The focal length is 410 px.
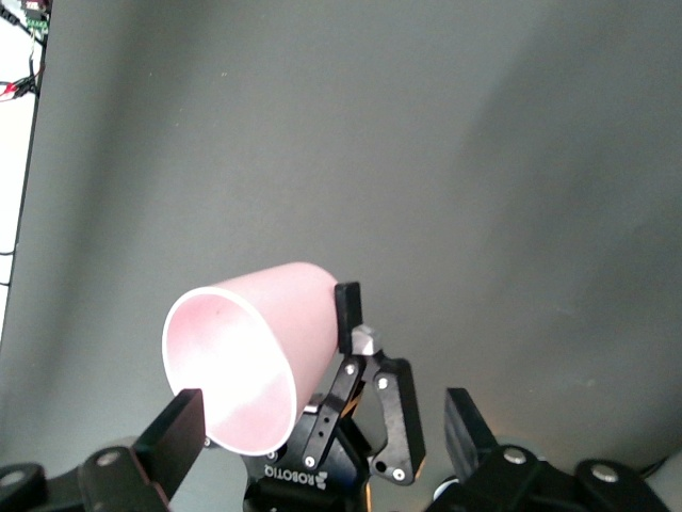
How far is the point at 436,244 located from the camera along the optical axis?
23.75 inches

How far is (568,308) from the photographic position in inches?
24.01

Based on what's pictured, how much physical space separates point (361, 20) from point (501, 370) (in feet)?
1.817

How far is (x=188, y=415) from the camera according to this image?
0.137 metres

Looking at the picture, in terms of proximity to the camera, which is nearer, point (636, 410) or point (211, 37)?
point (211, 37)

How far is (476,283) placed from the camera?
61.7 cm

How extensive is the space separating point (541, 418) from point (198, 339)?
679 millimetres

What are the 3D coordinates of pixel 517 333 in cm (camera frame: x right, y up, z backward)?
(26.9, -11.7, -63.8)

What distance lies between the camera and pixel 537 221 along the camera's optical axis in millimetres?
569

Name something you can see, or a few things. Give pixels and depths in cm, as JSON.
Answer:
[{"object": "cup", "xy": [250, 353], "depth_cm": 22.0}]

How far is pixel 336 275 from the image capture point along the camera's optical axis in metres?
0.645

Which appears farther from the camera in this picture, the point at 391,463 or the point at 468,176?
the point at 468,176

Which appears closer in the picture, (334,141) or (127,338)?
(334,141)

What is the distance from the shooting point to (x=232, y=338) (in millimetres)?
216

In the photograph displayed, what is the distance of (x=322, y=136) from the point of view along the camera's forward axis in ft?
1.856

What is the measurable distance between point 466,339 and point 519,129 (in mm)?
323

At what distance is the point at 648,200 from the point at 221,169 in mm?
588

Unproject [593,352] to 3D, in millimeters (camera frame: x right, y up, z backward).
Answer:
(385, -146, -631)
